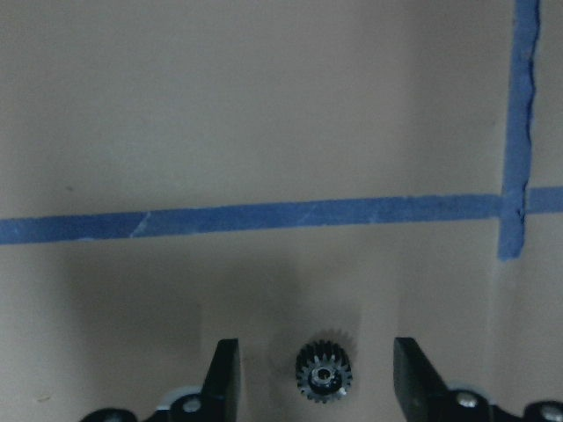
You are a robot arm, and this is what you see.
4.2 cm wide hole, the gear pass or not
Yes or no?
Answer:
Yes
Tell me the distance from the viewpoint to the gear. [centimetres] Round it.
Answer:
Approximately 16 cm
